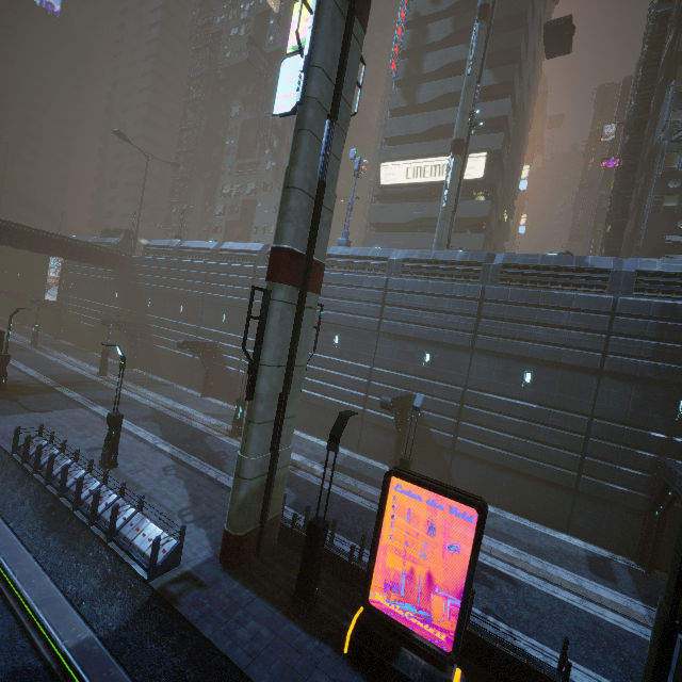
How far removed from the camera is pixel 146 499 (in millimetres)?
13664

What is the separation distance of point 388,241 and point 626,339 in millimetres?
23253

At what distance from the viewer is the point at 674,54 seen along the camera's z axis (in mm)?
24516

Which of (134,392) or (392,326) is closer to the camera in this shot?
(392,326)

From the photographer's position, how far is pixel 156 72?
213 feet

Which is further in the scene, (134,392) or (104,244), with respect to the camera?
(104,244)

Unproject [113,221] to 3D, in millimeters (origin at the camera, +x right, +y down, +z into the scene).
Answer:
(-45410, -23928, 68062)

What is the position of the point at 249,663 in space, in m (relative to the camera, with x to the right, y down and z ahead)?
(-2.14, 7.57, 8.01)

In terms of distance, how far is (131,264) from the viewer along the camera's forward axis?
124ft

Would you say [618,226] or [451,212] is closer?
[451,212]

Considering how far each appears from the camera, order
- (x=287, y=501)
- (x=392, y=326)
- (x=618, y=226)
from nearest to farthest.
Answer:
(x=287, y=501)
(x=392, y=326)
(x=618, y=226)

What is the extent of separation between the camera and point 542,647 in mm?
9938

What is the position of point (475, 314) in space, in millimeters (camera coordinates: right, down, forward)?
(7715, -1494, 19516)

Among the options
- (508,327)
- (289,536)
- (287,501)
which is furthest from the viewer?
(508,327)

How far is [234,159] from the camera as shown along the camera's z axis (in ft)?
168

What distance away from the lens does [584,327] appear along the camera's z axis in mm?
16922

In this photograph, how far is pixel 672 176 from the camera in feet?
78.7

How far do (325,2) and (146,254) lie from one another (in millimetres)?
34657

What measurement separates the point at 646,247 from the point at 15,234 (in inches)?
2036

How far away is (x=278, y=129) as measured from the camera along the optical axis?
45.8m

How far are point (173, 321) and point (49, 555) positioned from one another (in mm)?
25072

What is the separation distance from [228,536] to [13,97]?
105 m

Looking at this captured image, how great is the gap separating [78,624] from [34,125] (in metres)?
104
